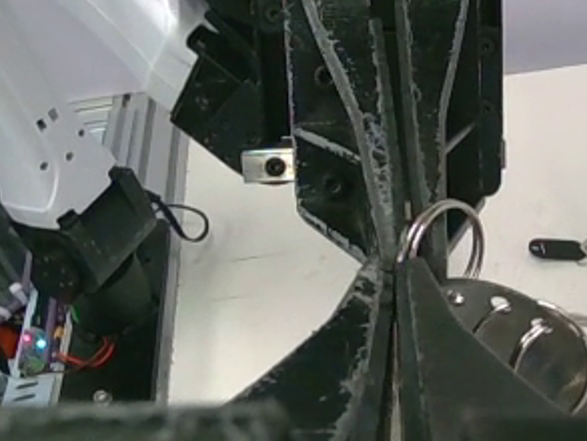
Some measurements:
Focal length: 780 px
1. In this picture, how far from the camera is the point at column 79, row 135?
approximately 528 millimeters
2. What's the camera depth reading for the point at column 149, row 239?
approximately 698 millimeters
3. From where the camera sits, does the point at column 419, row 401 lie nearer than the point at column 275, row 121? True or false?
true
4. camera to the point at column 423, row 7 distance pls
approximately 182 millimeters
5. Give me the range from the camera to the point at column 315, row 69.
approximately 198 millimeters
